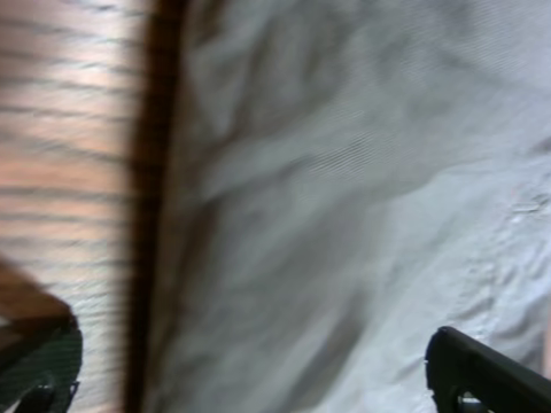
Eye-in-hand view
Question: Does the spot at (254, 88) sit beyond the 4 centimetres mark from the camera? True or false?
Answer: True

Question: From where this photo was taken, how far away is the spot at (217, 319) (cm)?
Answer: About 11.5 centimetres

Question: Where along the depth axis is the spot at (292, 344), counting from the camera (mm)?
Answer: About 142 millimetres

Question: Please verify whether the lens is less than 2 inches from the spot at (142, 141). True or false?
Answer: False

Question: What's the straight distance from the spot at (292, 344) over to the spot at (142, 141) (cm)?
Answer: About 9.7 centimetres

